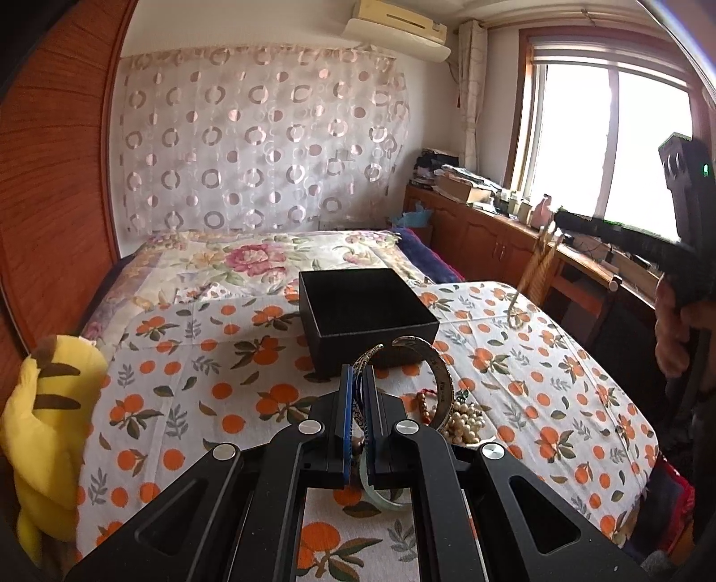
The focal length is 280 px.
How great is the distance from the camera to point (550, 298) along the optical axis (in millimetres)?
1222

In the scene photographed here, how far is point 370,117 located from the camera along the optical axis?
1782mm

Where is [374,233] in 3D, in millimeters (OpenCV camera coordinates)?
(96, -407, 1535)

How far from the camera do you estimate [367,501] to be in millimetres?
168

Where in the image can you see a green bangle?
(378, 498)

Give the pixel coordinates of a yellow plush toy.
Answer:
[44,430]

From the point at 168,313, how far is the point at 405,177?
2272 millimetres

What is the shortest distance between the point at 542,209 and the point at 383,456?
176.6 cm

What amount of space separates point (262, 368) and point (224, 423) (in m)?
0.077

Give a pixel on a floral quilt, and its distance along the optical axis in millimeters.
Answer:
(250,255), 1130 millimeters

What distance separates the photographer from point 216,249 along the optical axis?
3.732ft

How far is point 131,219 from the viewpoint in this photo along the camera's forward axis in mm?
1496

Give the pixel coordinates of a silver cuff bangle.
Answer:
(441, 380)

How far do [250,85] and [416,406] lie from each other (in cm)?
213.8

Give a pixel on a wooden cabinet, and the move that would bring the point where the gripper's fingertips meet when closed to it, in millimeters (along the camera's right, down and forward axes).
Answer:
(501,241), offset (850, -406, 1309)

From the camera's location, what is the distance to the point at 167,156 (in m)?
1.404

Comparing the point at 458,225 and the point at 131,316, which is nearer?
the point at 131,316

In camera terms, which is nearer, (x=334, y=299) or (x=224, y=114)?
(x=334, y=299)

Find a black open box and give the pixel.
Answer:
(367, 313)

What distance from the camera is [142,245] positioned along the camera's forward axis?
103.3 cm

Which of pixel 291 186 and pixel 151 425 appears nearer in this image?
pixel 151 425

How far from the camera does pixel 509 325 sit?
15.45 inches

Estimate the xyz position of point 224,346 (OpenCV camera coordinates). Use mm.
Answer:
(-152, 47, 288)
